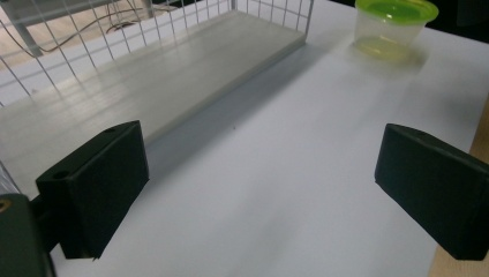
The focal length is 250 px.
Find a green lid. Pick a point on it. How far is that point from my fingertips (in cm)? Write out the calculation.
Where the fingertips would meet: pixel (266, 143), depth: about 11.2 cm
Green lid: pixel (401, 12), depth: about 34.9 cm
Forward = object depth - fingertip depth = 34.9 - 11.2 = 23.7 cm
Right of the fingertips: about 21.1 cm
Down from the fingertips: about -18.0 cm
Distance = sqrt(forward^2 + right^2 + down^2) = sqrt(23.7^2 + 21.1^2 + (-18.0)^2) = 36.5 cm
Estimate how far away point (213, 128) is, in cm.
26.3
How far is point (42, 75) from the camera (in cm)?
31.5
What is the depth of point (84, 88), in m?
0.283
